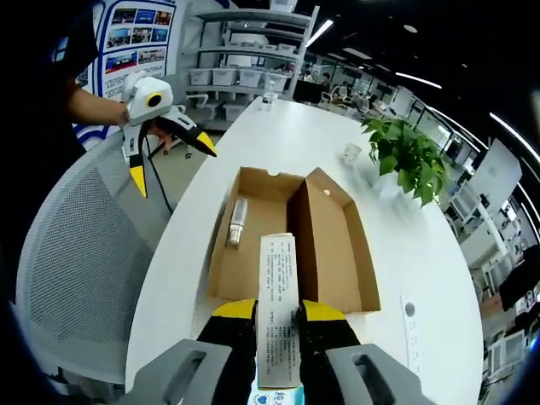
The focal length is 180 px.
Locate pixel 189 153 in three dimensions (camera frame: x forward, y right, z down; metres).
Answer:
(1.938, -0.948, -0.597)

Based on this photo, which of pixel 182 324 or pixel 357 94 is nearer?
pixel 182 324

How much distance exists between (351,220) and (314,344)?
0.414 metres

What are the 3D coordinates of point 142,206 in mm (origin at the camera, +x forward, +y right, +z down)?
(305, -264, 3)

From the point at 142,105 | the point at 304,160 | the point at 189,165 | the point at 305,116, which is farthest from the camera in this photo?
the point at 189,165

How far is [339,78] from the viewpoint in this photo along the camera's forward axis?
4482 mm

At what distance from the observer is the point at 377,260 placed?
38.6 cm

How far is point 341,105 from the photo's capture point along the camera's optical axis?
181.70 inches

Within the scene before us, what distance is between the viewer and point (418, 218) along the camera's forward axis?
564 millimetres

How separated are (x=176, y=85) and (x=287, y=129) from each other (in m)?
1.706

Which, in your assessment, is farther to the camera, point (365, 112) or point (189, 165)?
point (365, 112)

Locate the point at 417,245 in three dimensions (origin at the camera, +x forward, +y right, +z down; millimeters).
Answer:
(450, 502, 138)

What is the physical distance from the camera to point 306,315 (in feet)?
0.268

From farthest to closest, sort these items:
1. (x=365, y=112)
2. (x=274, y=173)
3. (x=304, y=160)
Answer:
(x=365, y=112)
(x=304, y=160)
(x=274, y=173)

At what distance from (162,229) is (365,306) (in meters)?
0.465

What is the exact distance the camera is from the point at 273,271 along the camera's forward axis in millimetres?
119

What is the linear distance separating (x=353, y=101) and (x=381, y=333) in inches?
233.37

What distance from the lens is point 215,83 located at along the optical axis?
1.846 metres

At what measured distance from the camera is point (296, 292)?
107 mm

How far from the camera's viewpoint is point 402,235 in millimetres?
469

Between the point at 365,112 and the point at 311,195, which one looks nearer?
the point at 311,195

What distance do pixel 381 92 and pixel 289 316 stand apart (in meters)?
6.665

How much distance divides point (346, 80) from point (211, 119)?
481.2 centimetres
